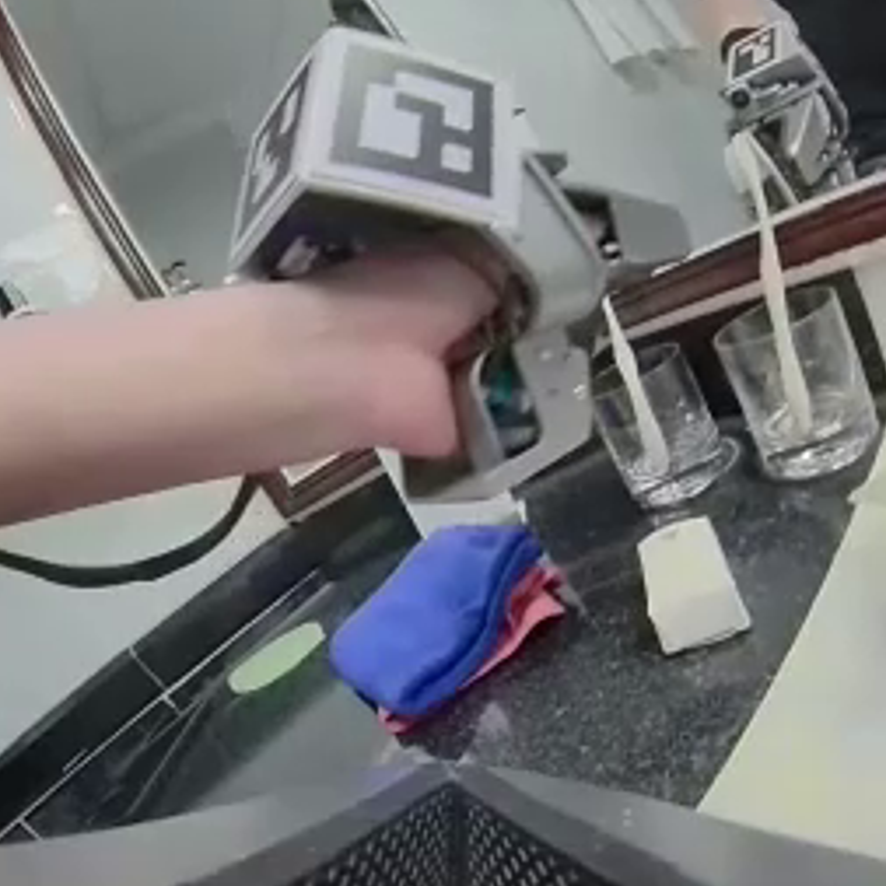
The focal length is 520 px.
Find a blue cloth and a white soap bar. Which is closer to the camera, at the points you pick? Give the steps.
Blue cloth: pixel (411, 649), depth ≈ 32.8 cm
White soap bar: pixel (684, 569), depth ≈ 24.0 cm
Compare the depths: 24.0 < 32.8
Answer: white soap bar
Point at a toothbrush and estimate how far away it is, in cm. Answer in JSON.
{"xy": [800, 404], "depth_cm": 26.9}
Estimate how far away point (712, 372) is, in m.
0.388
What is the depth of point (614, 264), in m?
0.198
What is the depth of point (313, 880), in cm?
6.8
